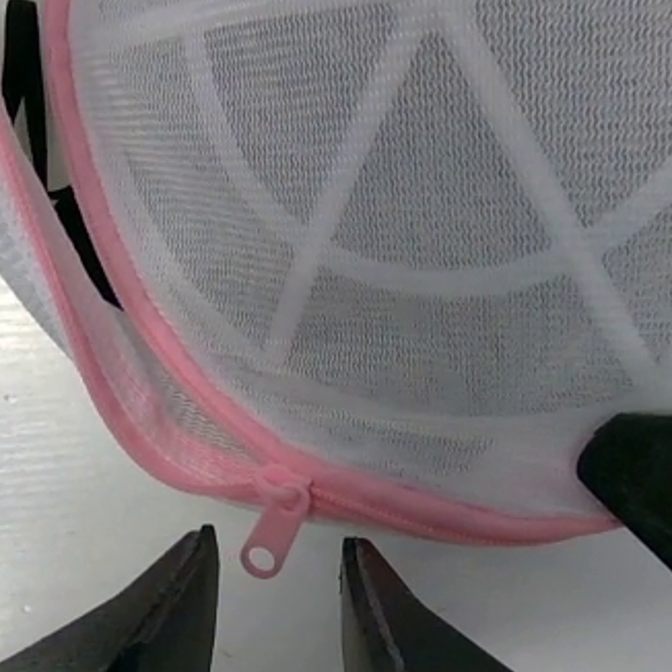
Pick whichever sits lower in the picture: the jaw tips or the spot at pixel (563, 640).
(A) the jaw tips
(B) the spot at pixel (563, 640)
(B)
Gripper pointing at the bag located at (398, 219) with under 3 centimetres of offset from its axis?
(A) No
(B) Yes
(A)
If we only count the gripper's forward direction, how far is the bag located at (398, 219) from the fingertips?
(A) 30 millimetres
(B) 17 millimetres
(A)
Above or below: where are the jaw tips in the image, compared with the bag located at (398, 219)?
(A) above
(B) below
(B)
